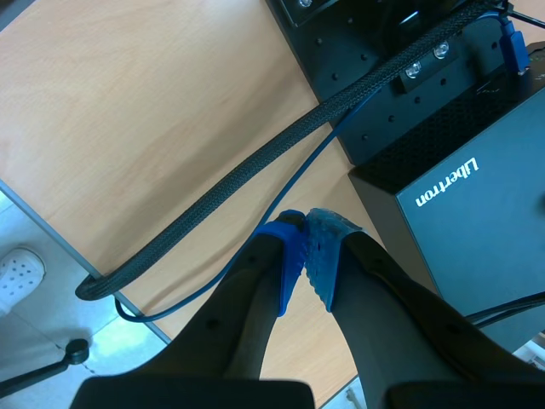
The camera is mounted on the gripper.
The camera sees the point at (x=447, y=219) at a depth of 10.6 in.
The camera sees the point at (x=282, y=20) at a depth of 10.1 in.
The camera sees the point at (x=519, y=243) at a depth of 11.8 in.
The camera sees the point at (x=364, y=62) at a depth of 11.2 in.
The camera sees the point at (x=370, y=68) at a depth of 11.3 in.
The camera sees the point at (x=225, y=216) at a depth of 11.7 in.
